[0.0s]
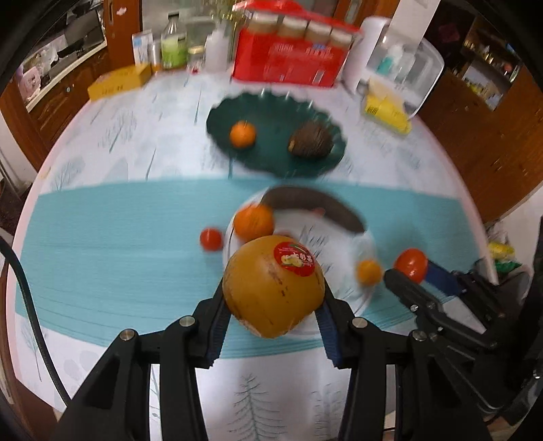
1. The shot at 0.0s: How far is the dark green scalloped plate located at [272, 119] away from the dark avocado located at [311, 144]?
0.12 m.
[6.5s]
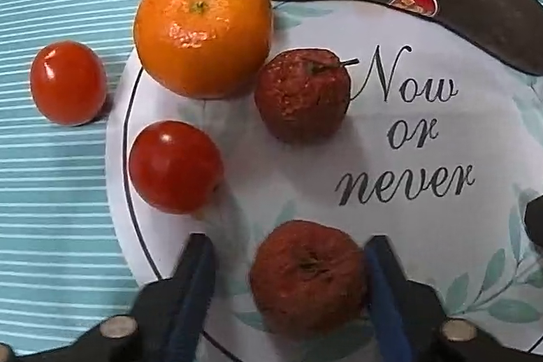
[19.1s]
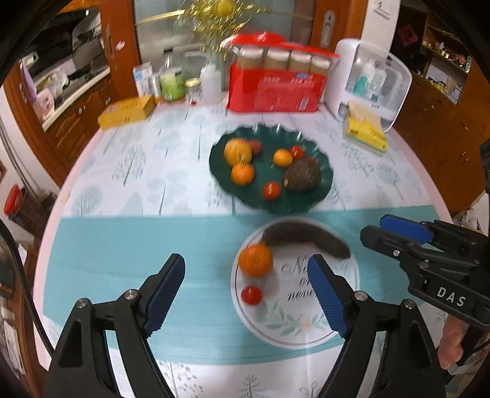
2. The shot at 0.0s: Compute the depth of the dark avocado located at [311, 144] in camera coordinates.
0.28 m.
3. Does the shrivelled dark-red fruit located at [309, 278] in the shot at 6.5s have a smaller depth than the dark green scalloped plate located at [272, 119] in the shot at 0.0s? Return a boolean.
True
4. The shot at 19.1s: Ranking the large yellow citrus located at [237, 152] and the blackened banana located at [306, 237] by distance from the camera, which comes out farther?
The large yellow citrus.
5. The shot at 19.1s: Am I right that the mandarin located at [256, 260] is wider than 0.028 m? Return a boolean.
True
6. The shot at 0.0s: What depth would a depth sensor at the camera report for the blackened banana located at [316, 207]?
0.26 m.
